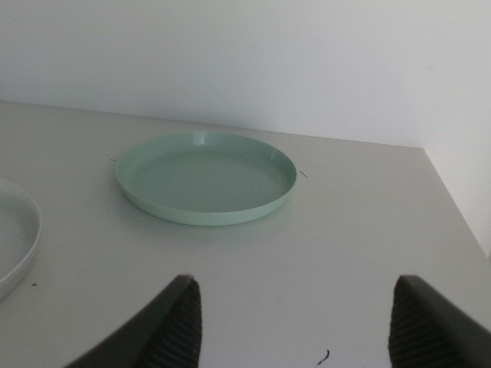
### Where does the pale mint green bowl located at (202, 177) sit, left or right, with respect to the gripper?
Left.

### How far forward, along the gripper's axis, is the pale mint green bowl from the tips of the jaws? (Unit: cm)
About 36.9 centimeters.

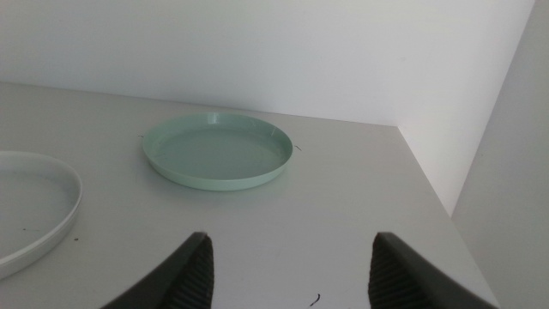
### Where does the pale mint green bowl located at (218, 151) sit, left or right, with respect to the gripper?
Left.

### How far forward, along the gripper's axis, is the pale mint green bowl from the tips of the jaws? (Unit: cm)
About 36.9 centimeters.

